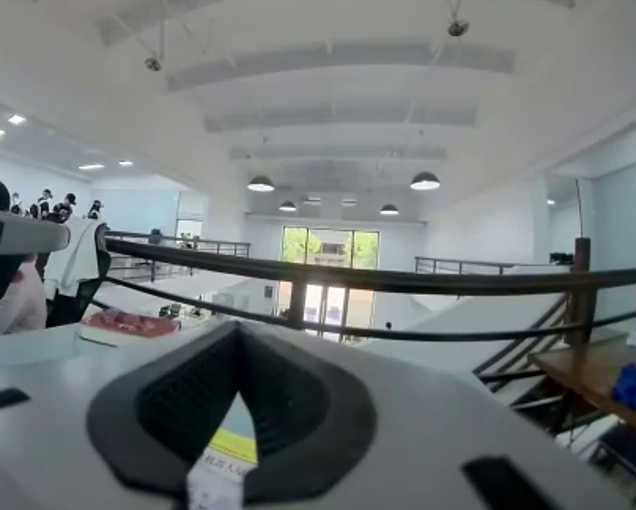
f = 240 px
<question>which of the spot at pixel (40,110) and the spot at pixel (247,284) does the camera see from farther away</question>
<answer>the spot at pixel (247,284)</answer>
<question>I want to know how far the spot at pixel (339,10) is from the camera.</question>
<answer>approx. 2.00 m</answer>
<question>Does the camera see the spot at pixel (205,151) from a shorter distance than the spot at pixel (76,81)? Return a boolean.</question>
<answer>false</answer>
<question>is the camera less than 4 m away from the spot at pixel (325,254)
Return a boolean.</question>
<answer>false</answer>
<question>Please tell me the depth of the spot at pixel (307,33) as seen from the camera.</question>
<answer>approx. 2.36 m</answer>
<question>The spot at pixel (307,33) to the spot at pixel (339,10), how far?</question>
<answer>approx. 0.55 m</answer>
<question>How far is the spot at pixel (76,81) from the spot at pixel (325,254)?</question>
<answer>approx. 6.13 m</answer>
